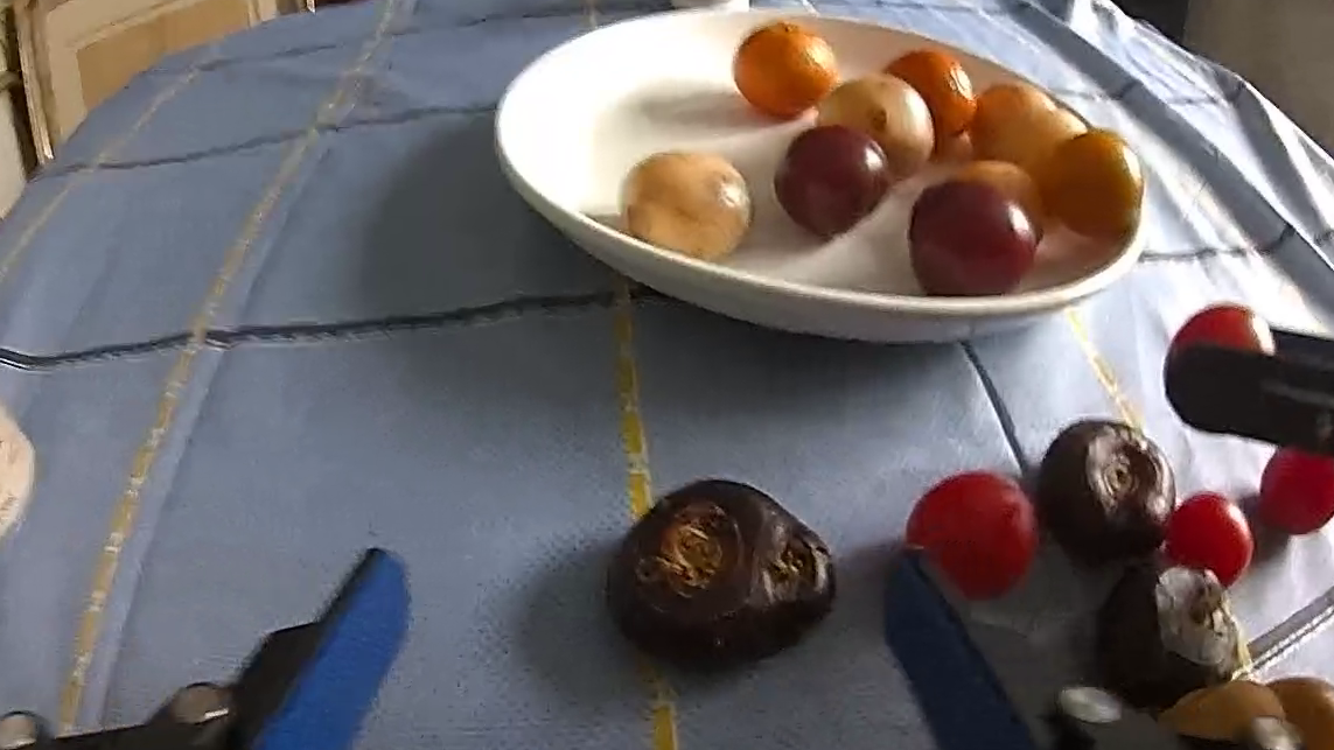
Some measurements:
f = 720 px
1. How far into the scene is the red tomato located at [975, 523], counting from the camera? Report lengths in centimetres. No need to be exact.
I'd say 14 centimetres.
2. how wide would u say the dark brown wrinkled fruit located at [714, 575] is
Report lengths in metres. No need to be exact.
About 0.04 metres.
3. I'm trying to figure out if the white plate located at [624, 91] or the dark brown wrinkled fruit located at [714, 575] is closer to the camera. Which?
The dark brown wrinkled fruit is closer to the camera.
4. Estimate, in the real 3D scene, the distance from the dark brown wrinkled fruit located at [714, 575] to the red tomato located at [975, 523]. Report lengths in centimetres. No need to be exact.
approx 6 centimetres
